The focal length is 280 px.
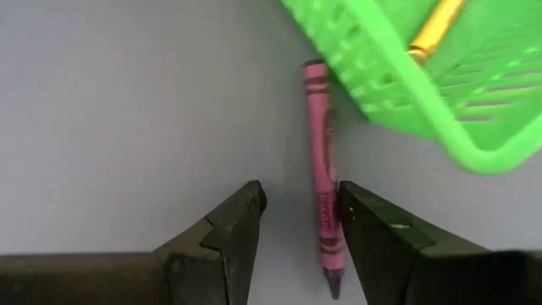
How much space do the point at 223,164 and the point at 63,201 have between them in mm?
59

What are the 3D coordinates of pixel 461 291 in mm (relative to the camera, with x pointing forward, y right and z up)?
(45, 32, -23)

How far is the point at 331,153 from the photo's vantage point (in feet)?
0.317

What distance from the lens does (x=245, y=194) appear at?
0.091 metres

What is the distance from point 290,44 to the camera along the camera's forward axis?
0.100 meters

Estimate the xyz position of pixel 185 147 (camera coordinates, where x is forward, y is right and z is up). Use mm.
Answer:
(99, -31, 2)

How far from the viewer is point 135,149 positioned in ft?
0.323

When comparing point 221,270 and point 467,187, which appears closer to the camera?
point 221,270

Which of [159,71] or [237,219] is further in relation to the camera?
[159,71]

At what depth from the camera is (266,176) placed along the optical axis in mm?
101

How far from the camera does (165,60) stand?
98 mm

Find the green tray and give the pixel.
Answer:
(398,80)

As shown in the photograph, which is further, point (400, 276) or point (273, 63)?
point (273, 63)

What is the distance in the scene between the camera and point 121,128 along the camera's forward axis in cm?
9.8

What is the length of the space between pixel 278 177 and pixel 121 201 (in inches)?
2.25

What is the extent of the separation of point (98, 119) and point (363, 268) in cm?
10.3

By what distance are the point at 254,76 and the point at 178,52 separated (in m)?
0.029

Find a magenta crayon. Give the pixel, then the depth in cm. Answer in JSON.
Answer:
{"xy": [323, 191], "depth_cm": 9.8}

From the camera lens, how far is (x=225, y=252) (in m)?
0.063
